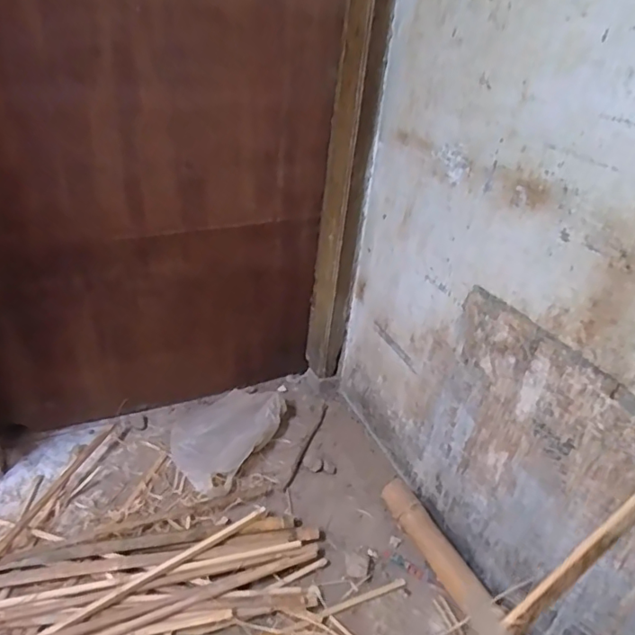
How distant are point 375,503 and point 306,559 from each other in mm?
252

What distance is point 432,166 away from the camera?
1053 millimetres

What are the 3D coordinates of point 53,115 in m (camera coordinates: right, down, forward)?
(-0.492, -0.377, 1.002)

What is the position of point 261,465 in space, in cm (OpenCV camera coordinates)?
(-14.0, 36.8, 133.7)

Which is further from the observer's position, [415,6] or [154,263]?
[154,263]

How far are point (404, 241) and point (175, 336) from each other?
0.646 metres

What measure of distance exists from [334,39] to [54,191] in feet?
2.219

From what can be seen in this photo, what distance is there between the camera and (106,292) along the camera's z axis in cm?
126.2

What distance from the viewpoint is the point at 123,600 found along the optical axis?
1.000 m

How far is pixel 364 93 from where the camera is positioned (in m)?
1.146

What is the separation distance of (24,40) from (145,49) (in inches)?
8.14

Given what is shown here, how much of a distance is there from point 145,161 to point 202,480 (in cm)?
72.1

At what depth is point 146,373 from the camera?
4.704 ft

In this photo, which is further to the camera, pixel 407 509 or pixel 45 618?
pixel 407 509

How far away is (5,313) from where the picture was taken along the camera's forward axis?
1199 millimetres

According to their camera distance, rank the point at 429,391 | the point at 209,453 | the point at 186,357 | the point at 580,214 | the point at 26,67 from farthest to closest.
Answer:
the point at 186,357 > the point at 209,453 > the point at 429,391 > the point at 26,67 > the point at 580,214

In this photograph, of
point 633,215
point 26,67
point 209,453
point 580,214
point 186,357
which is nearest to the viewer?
point 633,215

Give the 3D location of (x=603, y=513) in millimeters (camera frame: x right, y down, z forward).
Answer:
(435, 298, 818)

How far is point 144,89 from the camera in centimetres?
106.9

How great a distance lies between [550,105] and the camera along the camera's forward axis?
2.589 feet

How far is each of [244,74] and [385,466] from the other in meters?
0.996

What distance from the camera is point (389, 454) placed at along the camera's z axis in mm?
1398

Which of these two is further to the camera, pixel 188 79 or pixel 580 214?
pixel 188 79
